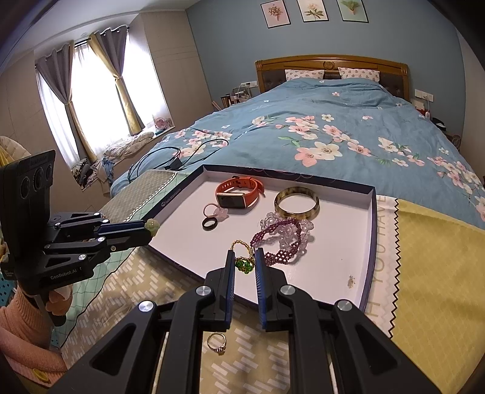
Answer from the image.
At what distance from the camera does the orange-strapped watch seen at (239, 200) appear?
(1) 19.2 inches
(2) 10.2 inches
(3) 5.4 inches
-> 2
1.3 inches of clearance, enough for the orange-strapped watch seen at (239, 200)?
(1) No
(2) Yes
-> 1
